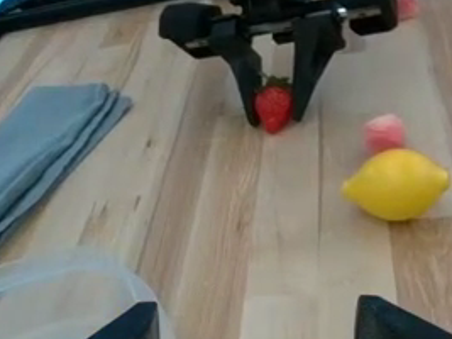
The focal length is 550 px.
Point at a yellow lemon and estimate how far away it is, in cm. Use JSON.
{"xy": [398, 182], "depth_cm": 32.6}
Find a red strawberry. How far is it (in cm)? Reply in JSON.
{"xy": [275, 95], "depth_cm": 44.4}
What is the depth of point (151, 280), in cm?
36.5
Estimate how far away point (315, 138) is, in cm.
43.3
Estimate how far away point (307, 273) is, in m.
0.34
